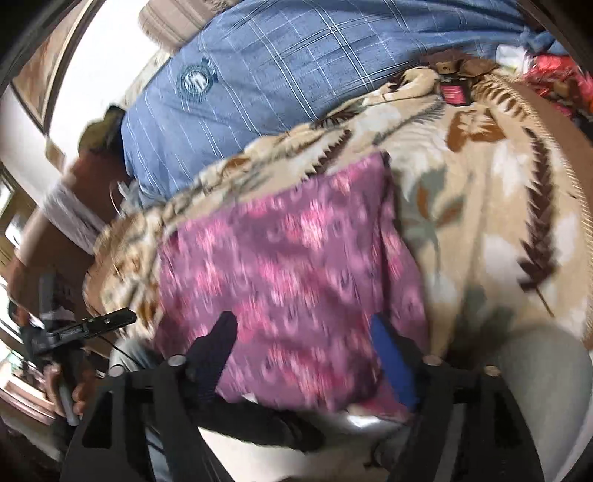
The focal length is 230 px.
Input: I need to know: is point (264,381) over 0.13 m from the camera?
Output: Yes
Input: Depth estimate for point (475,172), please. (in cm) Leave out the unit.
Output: 17.3
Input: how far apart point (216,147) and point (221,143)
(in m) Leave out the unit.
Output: 0.022
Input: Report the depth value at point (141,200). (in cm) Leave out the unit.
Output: 70.4
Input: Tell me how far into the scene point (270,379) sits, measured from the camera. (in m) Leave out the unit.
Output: 0.211
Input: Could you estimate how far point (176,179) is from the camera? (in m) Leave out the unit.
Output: 0.675
